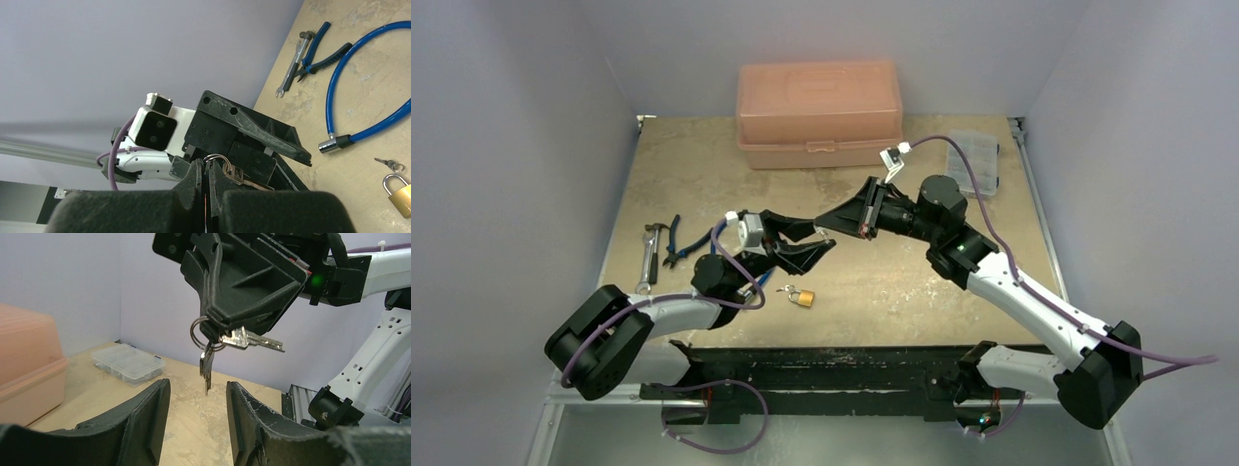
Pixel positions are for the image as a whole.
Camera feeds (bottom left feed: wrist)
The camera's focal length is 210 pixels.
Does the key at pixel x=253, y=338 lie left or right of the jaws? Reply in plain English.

Right, no doubt.

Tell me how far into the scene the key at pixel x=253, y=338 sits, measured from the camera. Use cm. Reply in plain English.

Approximately 11.0 centimetres.

